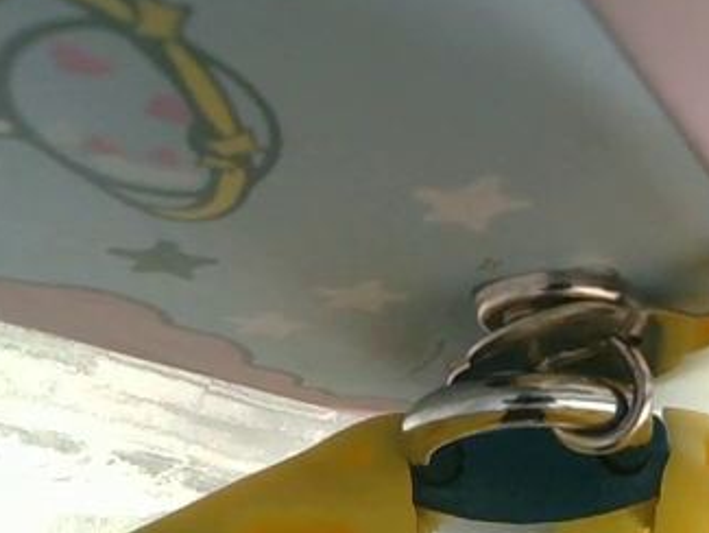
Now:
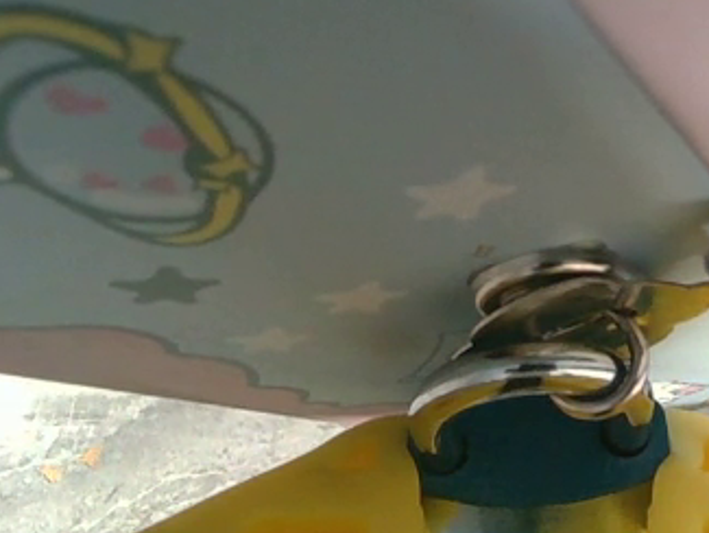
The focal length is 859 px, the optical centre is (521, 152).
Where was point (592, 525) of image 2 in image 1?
moved
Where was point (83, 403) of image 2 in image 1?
out of view
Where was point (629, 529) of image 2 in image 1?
moved
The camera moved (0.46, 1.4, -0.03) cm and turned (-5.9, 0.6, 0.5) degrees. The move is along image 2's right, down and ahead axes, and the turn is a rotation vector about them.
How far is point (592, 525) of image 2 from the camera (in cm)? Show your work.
In image 1: it moved, so can't triangulate
Depth by eye ≈ 7.8 cm
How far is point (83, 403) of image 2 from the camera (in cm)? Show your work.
In image 1: out of view, so can't triangulate
Depth by eye ≈ 16.2 cm
